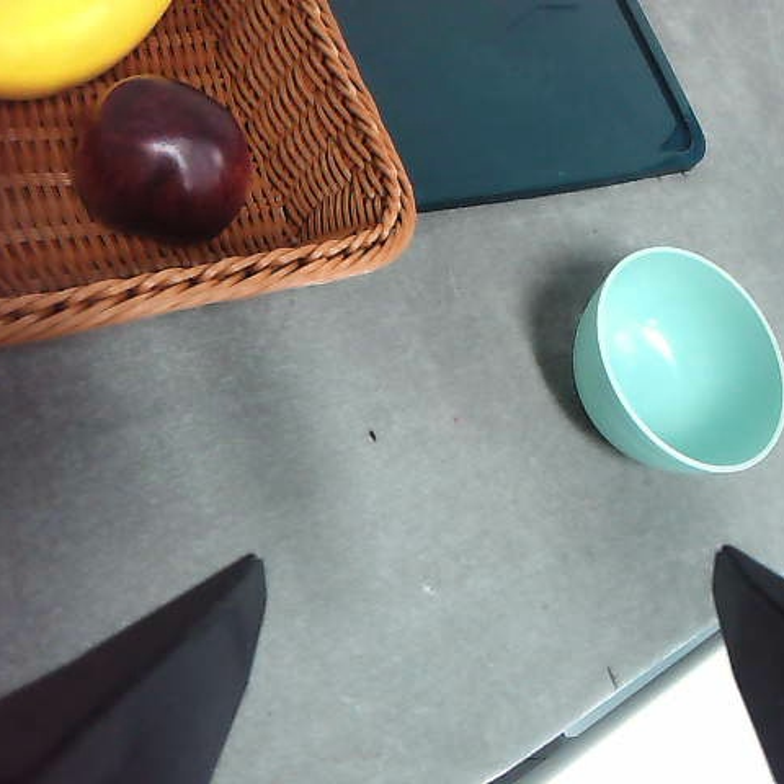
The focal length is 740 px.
How far is the wicker basket at (325,213) displaced sideways from the gripper fingers?
Approximately 7.5 centimetres left.

Depth to the plum at (164,159), please.
About 26.2 centimetres.

If the gripper were to line up with the plum at (164,159), would it shift left or right?
Left, no doubt.

How far in front of the tool tip does the wicker basket at (325,213) sit along the approach axis, ignoring sideways offset?
Around 23.0 centimetres to go.

